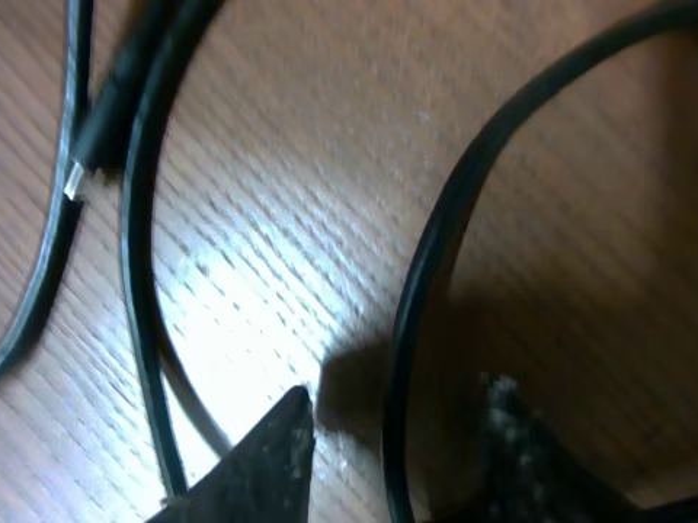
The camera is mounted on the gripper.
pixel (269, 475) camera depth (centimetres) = 6
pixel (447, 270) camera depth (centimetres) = 9
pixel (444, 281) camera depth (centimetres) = 9
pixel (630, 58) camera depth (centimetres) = 8
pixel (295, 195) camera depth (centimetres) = 10
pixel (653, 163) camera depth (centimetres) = 8
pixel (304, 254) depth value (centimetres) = 10
